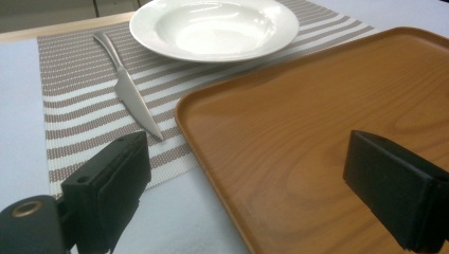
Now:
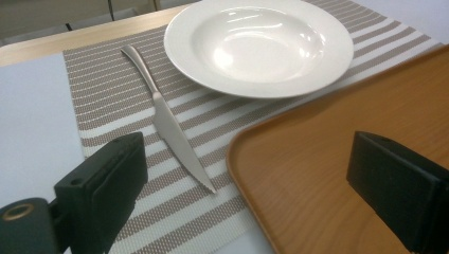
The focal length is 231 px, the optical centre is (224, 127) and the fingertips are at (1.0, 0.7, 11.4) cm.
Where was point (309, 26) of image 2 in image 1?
[261, 13]
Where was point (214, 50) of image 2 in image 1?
[177, 35]
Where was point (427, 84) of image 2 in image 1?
[366, 60]
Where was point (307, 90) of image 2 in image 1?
[259, 55]
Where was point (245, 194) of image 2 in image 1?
[190, 141]
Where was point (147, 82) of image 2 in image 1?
[113, 59]
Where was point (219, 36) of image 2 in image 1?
[182, 24]
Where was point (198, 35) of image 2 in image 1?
[163, 22]
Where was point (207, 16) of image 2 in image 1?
[171, 7]
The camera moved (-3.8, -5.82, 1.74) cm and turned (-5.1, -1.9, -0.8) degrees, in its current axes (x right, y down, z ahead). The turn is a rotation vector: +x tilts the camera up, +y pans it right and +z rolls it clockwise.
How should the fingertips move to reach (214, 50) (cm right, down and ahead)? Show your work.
Match in image 1: (177, 35)
Lens distortion: small
Without the rotation = (177, 35) rotated by (5.1, 1.9, 0.8) degrees = (185, 10)
Disparity in y = 10 - 50 = -40 px
Pixels from centre = 10 - 127 = -117 px
Depth = (focal length * move down - pixels from centre * move ahead) / disparity = (231 * (-5.82) - (-117) * 1.74) / (-40) = (-1344.42 - (-203.58)) / (-40) = -1140.84 / (-40) = 28.5 cm
Right of the camera = (x - centre x) * depth / focal length = (214 - 224) * 28.5 / 231 = -1.2 cm
Down from the camera = (y - centre y) * depth / focal length = (50 - 127) * 28.5 / 231 = -9.5 cm
From the fingertips = (right, down, depth) - fingertips = (-1.2, -9.5, 28.5) - (1.0, 0.7, 11.4) = (-2.2, -10.2, 17.1) cm
Between the fingers? no
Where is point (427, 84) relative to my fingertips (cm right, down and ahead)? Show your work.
Match in image 1: (366, 60)
Lens distortion: small
Without the rotation = (366, 60) rotated by (5.1, 1.9, 0.8) degrees = (383, 37)
Disparity in y = 37 - 84 = -47 px
Pixels from centre = 37 - 127 = -90 px
Depth = (focal length * move down - pixels from centre * move ahead) / disparity = (231 * (-5.82) - (-90) * 1.74) / (-47) = (-1344.42 - (-156.6)) / (-47) = -1187.82 / (-47) = 25.3 cm
Right of the camera: about 22.5 cm
Down from the camera: about -4.7 cm
From the fingertips = (right, down, depth) - fingertips = (22.5, -4.7, 25.3) - (1.0, 0.7, 11.4) = (21.5, -5.4, 13.9) cm
Between the fingers? no
